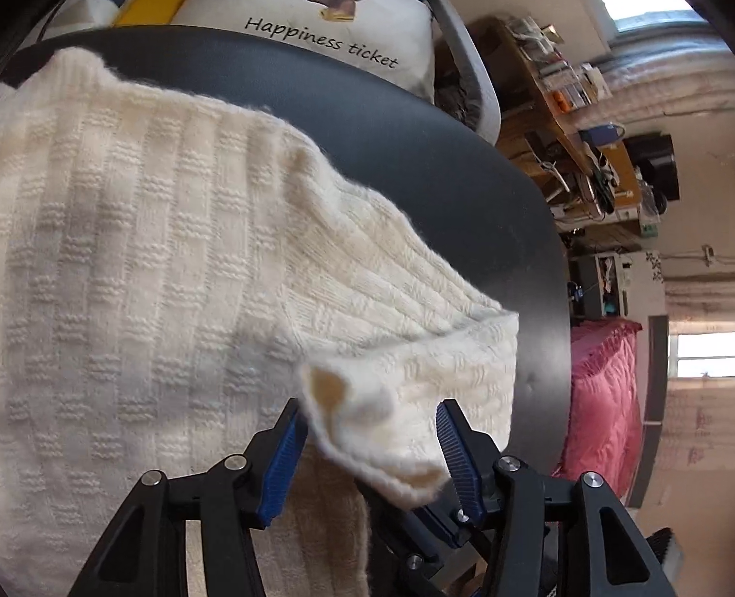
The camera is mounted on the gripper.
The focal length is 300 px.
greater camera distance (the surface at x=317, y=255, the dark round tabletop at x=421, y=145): The dark round tabletop at x=421, y=145
